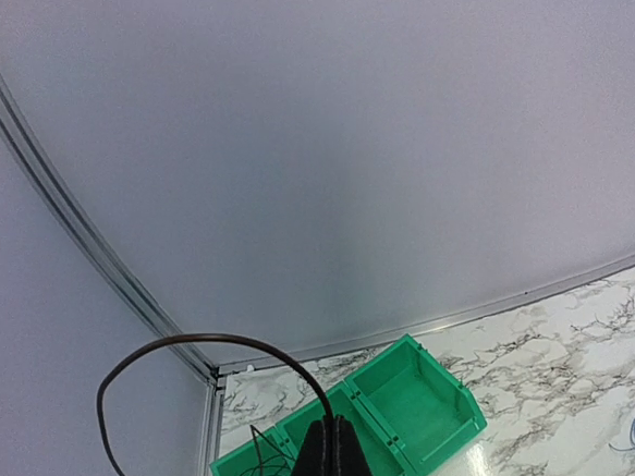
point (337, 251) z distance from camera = 53 centimeters
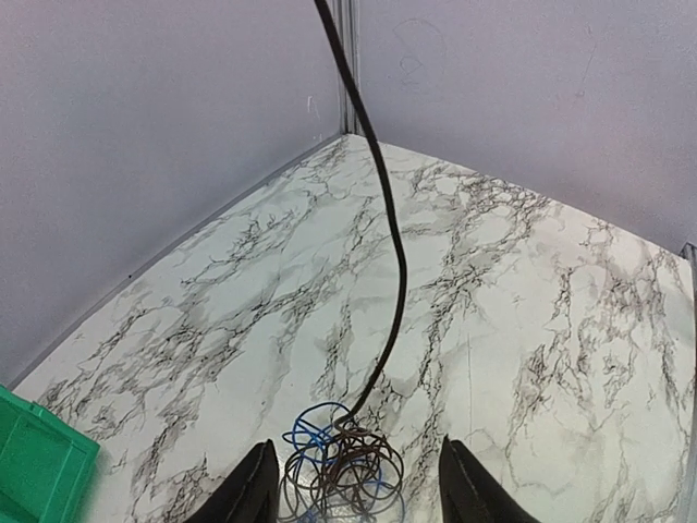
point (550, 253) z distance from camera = 46 centimeters
